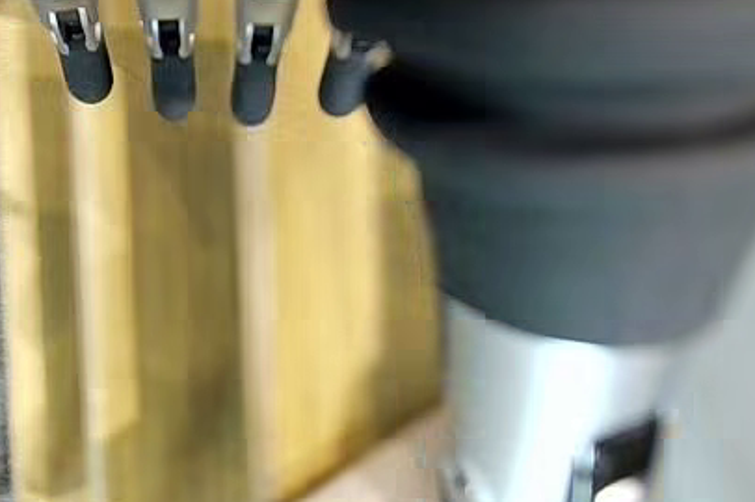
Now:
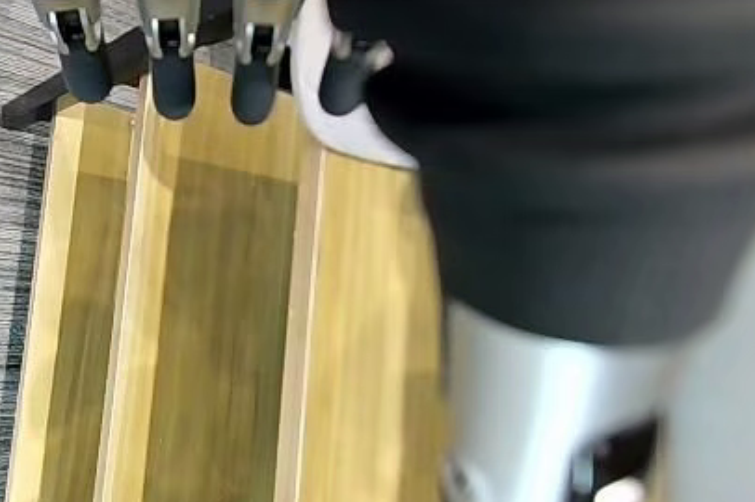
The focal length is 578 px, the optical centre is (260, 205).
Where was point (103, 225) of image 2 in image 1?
[59, 135]
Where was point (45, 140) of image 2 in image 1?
out of view
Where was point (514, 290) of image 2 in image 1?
on the gripper
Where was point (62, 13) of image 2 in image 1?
on the gripper
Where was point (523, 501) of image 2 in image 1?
on the gripper
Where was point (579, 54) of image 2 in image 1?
on the gripper
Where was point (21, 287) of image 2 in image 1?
out of view
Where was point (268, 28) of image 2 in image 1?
on the gripper
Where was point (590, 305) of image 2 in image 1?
on the gripper
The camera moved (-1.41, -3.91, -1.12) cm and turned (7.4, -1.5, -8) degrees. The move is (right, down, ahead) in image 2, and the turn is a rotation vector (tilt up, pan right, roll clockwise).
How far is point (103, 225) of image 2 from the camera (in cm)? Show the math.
Match in image 1: (59, 135)
Lens distortion: small
Without the rotation = (59, 135) rotated by (-7.4, 1.5, 8) degrees = (84, 184)
Shift in y = 184 - 225 = -41 px
Pixels from centre = 184 - 205 = -21 px
Depth = (focal length * move down - pixels from centre * move ahead) / shift = (578 * (-3.91) - (-21) * (-1.12)) / (-41) = (-2259.98 - 23.52) / (-41) = -2283.5 / (-41) = 55.7 cm
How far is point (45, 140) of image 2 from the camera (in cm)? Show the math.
Match in image 1: out of view, so can't triangulate
Estimated depth ≈ 61.7 cm
